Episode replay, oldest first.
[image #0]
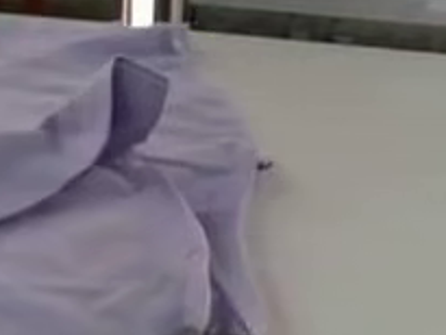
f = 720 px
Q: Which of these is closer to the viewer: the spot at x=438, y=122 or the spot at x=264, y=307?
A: spot at x=264, y=307
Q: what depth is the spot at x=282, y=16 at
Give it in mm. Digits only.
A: 1287
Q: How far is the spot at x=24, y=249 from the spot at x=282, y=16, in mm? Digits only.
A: 1050
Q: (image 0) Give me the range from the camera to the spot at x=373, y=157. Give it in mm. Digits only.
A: 419
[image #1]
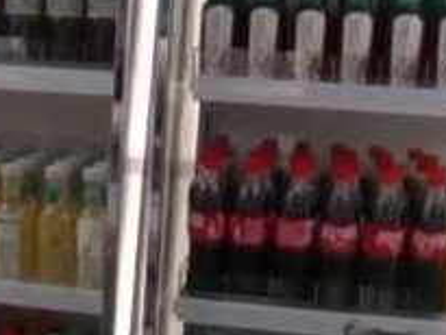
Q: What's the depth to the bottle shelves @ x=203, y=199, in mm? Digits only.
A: 1151
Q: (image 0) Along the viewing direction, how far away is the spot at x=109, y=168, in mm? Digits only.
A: 353
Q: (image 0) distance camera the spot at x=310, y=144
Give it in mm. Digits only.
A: 425
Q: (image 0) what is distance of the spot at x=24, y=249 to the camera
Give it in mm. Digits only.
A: 298
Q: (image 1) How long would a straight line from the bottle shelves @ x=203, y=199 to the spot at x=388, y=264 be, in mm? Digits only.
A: 308
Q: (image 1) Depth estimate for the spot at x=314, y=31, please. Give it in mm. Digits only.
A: 1154
